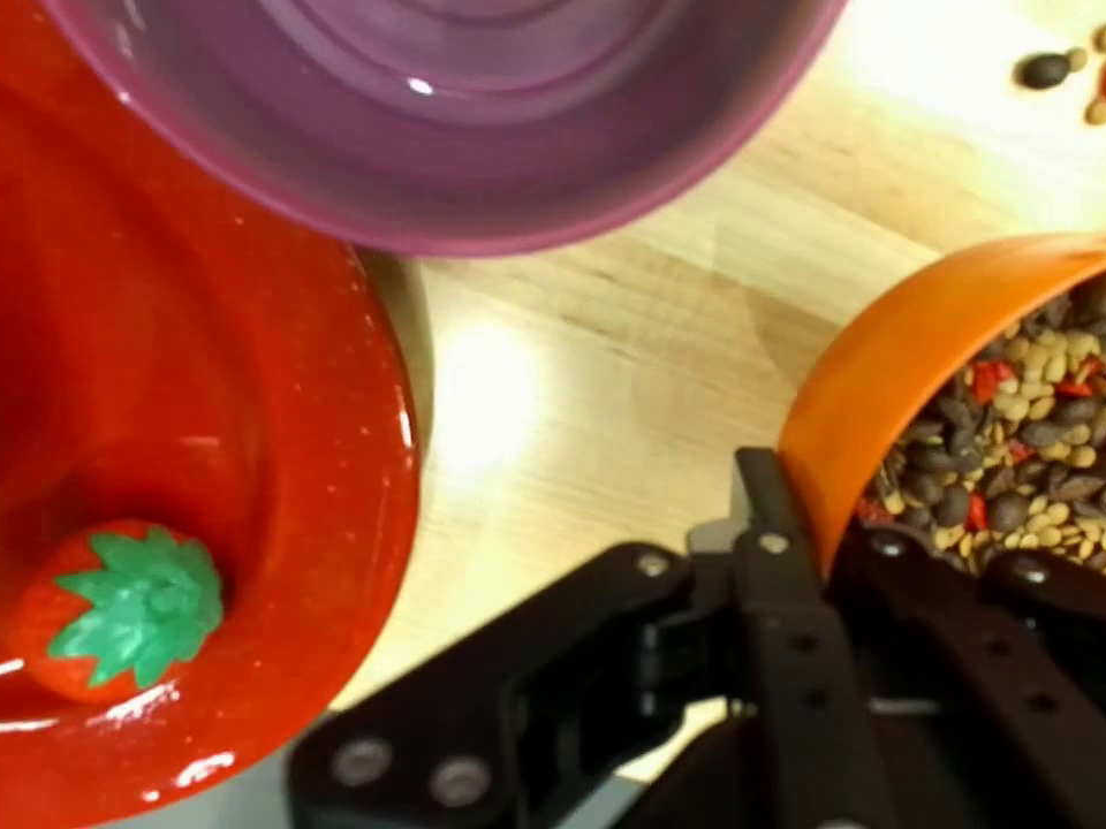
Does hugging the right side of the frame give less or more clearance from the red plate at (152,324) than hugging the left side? more
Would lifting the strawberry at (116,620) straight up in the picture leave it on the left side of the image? yes
